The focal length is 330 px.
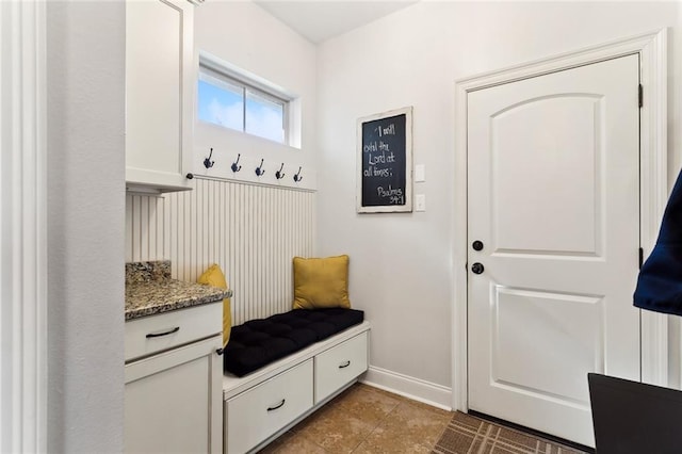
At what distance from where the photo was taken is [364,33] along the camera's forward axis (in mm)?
2445

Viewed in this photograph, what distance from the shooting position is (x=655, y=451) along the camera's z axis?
616mm

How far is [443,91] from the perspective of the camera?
2.10m

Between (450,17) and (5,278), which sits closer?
(5,278)

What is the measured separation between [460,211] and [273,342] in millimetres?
1334

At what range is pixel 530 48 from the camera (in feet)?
5.95

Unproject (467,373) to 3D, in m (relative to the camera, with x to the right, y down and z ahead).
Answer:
(0.77, 0.90, 1.99)

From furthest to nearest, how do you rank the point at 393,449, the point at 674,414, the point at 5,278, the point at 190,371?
the point at 393,449, the point at 190,371, the point at 674,414, the point at 5,278

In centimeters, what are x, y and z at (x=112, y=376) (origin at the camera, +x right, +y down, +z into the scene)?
(-35, 23, 50)

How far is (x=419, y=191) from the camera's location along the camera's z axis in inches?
86.4

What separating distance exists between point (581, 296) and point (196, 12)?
266 centimetres

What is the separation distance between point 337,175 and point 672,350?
212cm

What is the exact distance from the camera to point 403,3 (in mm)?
2221

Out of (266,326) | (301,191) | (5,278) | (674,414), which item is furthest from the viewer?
(301,191)

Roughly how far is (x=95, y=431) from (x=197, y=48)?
203 centimetres

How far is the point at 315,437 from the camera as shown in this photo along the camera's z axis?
5.78 ft

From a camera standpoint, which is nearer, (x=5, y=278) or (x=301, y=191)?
(x=5, y=278)

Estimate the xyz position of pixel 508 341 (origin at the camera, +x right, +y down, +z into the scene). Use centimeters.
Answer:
(96, 66, 187)

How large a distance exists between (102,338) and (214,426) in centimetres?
115

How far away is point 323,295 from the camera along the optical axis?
7.82 ft

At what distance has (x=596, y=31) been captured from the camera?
64.9 inches

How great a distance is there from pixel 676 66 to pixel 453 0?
1.22 meters
